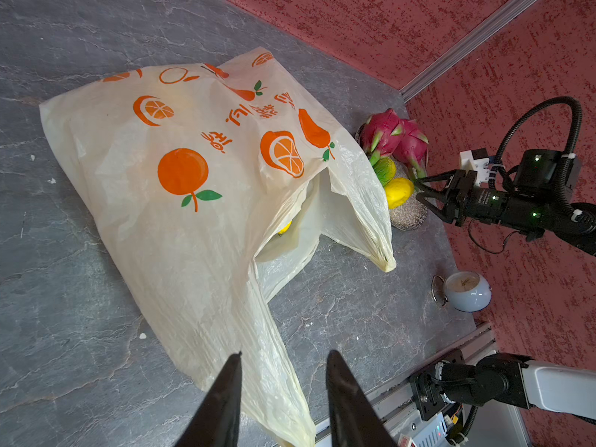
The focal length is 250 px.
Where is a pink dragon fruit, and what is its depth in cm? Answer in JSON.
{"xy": [382, 129], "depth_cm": 53.4}
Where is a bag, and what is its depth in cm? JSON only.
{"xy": [201, 154], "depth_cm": 23.0}
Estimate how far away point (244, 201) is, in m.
0.219
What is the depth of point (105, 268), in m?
0.269
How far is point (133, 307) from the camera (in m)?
0.273
